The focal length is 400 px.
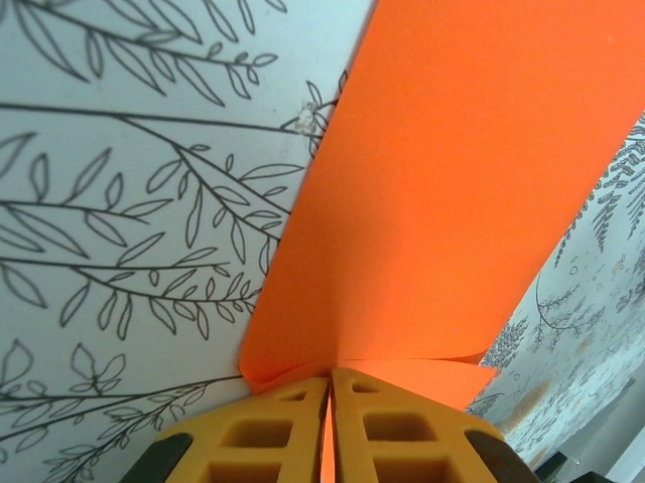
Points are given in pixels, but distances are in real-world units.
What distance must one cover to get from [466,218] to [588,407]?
41.8 centimetres

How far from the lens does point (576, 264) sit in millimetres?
160

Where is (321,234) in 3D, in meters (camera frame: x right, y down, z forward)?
(0.001, -0.001, 0.070)

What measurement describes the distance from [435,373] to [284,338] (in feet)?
0.23

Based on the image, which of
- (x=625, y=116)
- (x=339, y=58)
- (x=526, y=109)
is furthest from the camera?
(x=625, y=116)

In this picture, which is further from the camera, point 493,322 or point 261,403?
point 493,322

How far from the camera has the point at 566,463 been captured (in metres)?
0.48

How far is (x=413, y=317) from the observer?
10.1 cm

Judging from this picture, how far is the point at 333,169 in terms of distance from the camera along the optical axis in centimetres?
6.4

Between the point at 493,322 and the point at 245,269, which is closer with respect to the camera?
the point at 245,269

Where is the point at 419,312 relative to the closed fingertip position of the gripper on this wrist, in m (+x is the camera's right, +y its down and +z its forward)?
(0.024, -0.017, 0.008)

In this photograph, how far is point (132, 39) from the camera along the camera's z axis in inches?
1.61

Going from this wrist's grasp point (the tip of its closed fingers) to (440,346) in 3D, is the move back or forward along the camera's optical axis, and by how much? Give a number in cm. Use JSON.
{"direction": "forward", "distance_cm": 2.5}

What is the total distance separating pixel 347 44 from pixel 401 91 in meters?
0.01

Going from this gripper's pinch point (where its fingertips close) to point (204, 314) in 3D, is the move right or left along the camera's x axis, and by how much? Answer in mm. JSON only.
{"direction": "left", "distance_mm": 20}

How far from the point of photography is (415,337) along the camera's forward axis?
106 millimetres

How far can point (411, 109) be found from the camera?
0.07m

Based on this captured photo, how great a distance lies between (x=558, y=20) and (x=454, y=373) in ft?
0.34

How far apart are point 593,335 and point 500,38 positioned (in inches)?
9.47

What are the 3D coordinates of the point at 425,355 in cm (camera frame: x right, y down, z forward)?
(3.1, 3.3, 11.5)

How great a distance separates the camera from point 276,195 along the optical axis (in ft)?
0.20

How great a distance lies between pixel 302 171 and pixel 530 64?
0.181 ft

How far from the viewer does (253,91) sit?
0.05m

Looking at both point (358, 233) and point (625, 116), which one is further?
point (625, 116)

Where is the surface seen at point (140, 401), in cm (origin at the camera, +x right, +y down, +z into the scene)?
(-2.9, 2.6, 6.4)

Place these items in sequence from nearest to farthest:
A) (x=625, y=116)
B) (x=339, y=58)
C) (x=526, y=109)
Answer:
(x=339, y=58)
(x=526, y=109)
(x=625, y=116)

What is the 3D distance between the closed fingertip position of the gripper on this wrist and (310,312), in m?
0.03
